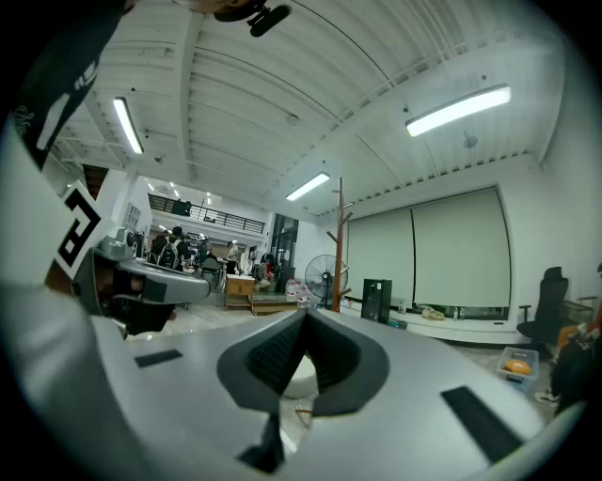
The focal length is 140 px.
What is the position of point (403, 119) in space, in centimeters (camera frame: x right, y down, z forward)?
(114.8, -141.3, 119.7)

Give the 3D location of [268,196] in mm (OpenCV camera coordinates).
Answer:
(-1043, -1120, 3708)

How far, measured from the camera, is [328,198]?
11.548 feet

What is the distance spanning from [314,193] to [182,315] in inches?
146.68

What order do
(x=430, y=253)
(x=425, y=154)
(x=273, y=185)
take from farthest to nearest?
(x=273, y=185) → (x=430, y=253) → (x=425, y=154)

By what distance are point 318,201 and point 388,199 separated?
68.28 inches

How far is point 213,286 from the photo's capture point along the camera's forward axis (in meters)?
3.427

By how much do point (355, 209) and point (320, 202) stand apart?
37.51 inches

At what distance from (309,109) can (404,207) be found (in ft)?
8.720

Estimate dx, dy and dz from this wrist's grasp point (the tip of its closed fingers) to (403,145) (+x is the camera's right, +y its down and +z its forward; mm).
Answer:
(1374, -1373, 1465)

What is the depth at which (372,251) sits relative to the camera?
3.225 metres

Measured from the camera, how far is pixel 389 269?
2.774m

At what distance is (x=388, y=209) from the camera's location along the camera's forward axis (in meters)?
2.913

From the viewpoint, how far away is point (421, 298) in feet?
6.848

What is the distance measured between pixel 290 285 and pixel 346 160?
10.924 feet

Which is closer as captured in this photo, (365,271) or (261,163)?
(261,163)

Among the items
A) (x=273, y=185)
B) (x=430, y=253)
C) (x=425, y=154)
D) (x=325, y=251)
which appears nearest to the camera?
(x=425, y=154)

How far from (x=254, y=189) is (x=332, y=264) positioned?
8.489 feet

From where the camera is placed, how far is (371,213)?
10.874ft

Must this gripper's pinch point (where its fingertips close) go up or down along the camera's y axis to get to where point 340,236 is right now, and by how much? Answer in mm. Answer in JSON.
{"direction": "up", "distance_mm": 61}

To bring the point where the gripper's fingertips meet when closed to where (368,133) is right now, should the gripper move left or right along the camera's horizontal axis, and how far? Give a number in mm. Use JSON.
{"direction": "right", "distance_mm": 819}

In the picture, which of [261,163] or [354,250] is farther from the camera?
[354,250]

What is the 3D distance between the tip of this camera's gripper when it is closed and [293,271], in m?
4.643

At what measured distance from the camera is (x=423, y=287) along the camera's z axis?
2115mm

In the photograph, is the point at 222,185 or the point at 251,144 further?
the point at 222,185

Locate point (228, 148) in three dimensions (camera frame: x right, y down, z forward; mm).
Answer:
(-1328, -1503, 1981)

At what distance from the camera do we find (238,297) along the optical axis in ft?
10.346
